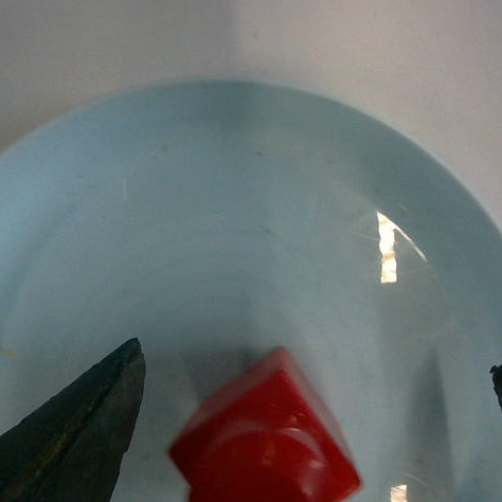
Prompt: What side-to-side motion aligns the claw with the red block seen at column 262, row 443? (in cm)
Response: Left by 1.3 cm.

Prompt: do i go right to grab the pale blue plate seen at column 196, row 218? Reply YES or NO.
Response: NO.

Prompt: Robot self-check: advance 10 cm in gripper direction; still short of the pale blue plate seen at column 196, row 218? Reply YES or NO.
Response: NO.

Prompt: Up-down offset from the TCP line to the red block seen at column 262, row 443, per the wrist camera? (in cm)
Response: Down by 0.4 cm.

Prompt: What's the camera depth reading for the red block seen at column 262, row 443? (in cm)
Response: 8.5 cm.

